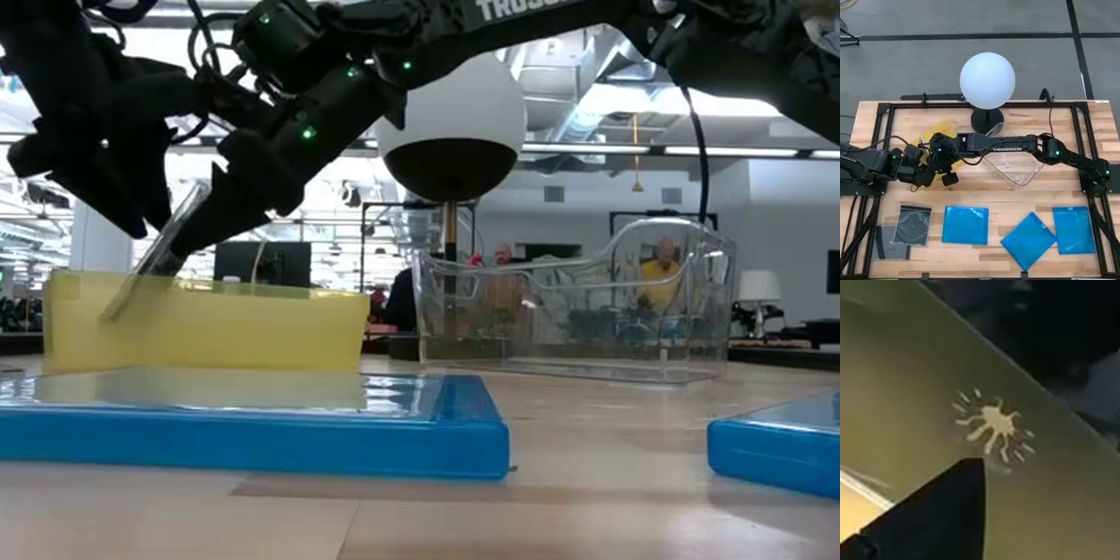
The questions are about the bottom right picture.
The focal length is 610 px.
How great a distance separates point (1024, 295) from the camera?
10.1 centimetres

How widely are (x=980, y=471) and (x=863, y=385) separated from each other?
0.053 meters

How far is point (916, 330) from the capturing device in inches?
4.79

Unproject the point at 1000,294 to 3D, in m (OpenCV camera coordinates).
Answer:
(0.004, -0.021, 0.103)

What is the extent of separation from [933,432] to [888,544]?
0.070 m

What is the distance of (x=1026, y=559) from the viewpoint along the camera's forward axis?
0.162 metres

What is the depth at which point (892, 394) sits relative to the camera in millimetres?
142

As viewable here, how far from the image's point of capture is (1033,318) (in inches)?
4.07

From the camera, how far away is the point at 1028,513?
146 mm

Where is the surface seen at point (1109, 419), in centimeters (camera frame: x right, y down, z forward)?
(2.4, 0.0, 11.2)

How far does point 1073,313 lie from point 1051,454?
0.038m

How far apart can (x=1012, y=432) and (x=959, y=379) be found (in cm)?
1.6

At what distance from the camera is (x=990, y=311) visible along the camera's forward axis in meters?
0.107

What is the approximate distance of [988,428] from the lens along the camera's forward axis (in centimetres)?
13.2

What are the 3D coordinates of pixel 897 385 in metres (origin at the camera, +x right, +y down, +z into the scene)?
(-0.018, -0.008, 0.138)

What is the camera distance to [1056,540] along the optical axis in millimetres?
148
